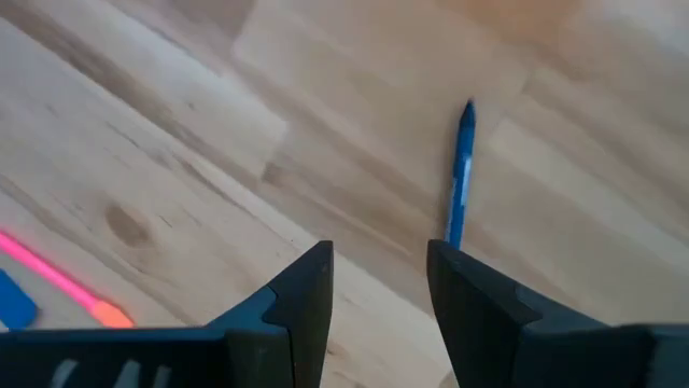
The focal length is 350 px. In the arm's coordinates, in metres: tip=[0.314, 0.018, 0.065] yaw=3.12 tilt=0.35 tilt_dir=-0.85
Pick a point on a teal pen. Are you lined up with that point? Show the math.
Teal pen: at (467, 122)
Where the gripper would land: (405, 215)
Error right in the image: about 0.029 m
Error up in the image: about 0.048 m
Image right, in the arm's axes = (cos(yaw), sin(yaw)) = (cos(3.12), sin(3.12)) = (-1.000, 0.022)
Image up, in the arm's axes = (-sin(yaw), cos(yaw)) = (-0.022, -1.000)
Move = error right * image right + error up * image up = 0.029 * (-1.000, 0.022) + 0.048 * (-0.022, -1.000) = (-0.030, -0.047) m
Target = tip + move = (0.314, 0.018) + (-0.030, -0.047) = (0.284, -0.029) m
Length of the move = sqrt((-0.030)^2 + (-0.047)^2) = 0.056 m
Lined up (within 0.02 m)? 0.056 >= 0.02, so no
